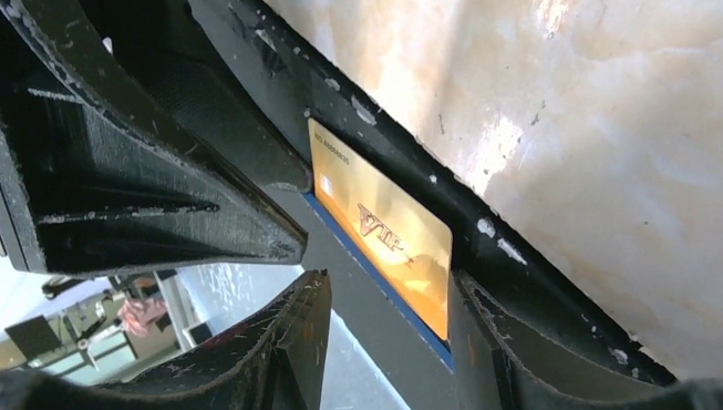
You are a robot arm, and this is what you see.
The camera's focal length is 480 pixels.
What is the distance between the spot at x=152, y=67 and the spot at x=24, y=112, measured point to point in inches? Round it.
2

What is the distance between the spot at x=254, y=144 and the spot at x=365, y=396, measured point to point in inches? Round it.
6

What is the distance between the spot at x=545, y=234 and the spot at x=239, y=214, measured point to point in inches? Round it.
4

How far does the camera sit from the spot at x=545, y=234 in inches? Round it.
5

Order the spot at x=365, y=396 and the spot at x=152, y=67 by distance to the camera: which is closest?
spot at x=152, y=67

Which has more distance from the camera: the spot at x=715, y=283 or the spot at x=24, y=112?
spot at x=24, y=112

